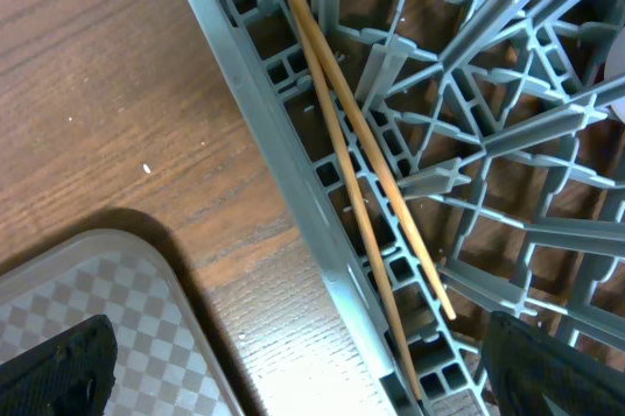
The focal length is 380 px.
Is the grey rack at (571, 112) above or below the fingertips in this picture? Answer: Above.
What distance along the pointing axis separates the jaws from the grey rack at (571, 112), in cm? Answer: 8.5 cm.
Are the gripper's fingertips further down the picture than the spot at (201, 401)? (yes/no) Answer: No.
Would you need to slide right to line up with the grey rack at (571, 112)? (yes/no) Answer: Yes.
